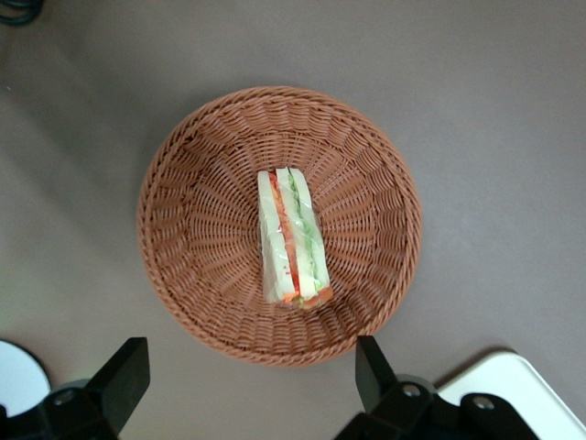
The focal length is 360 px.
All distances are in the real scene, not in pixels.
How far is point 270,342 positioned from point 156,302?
0.523 feet

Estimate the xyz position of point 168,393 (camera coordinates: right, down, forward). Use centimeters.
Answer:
(-17.3, 22.9, 47.9)

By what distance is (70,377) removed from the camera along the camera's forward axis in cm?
48.5

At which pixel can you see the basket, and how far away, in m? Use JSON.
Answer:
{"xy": [183, 165], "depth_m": 0.377}

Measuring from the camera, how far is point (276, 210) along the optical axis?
0.331 m

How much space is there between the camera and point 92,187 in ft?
1.394

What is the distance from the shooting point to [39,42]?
1.291 ft

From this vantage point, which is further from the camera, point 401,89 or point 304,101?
point 401,89

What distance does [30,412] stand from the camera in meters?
0.101

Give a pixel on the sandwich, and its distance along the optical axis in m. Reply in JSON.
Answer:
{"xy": [293, 239], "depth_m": 0.314}

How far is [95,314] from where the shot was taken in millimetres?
462

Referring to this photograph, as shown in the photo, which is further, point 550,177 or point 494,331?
point 494,331

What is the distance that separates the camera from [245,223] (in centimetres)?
40.4

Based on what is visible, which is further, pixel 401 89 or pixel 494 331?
pixel 494 331

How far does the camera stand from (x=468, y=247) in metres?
0.404

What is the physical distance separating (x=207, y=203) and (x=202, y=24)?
19.0cm

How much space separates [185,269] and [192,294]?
0.098ft

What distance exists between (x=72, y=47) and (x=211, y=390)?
44.6cm

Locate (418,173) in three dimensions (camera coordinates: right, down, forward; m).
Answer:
(0.136, -0.056, 0.390)
